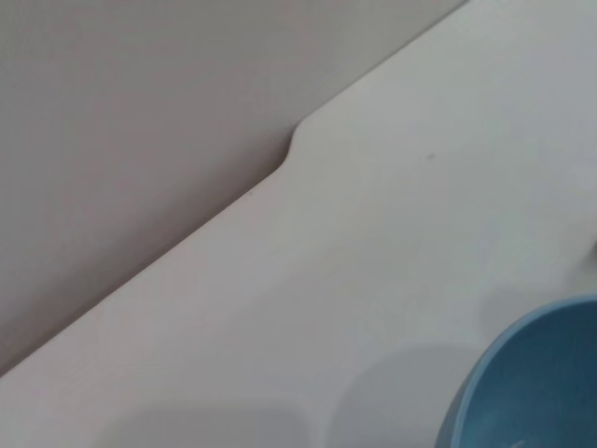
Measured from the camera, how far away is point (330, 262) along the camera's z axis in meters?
0.37

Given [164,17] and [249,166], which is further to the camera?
[249,166]

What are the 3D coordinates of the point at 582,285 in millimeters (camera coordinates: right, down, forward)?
(180, 36, 356)

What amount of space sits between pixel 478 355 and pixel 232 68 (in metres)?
0.23

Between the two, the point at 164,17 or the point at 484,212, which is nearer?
the point at 164,17

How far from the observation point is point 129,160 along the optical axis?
33.1cm

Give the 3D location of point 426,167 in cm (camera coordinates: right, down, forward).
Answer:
(10.0, -4.4, 42.2)

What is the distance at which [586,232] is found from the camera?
0.38 meters

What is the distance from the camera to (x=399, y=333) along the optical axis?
0.33 m

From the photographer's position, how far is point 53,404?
307mm

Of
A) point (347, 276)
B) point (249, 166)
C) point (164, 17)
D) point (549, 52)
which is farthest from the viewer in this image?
point (549, 52)

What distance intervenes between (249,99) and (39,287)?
177 mm

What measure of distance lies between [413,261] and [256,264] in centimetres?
10.2

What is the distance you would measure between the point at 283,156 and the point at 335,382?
205 mm

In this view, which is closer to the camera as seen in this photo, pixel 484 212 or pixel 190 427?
pixel 190 427

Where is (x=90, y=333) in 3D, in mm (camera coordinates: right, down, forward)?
(-118, 63, 334)

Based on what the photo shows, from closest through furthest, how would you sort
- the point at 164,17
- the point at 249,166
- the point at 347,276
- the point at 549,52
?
the point at 164,17 < the point at 347,276 < the point at 249,166 < the point at 549,52

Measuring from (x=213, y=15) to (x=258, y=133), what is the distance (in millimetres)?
111

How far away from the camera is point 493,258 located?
1.209 feet

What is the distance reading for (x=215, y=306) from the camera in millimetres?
346

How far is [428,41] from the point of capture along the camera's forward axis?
52.8 cm

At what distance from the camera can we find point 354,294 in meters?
0.35

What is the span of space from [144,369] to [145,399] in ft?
0.06
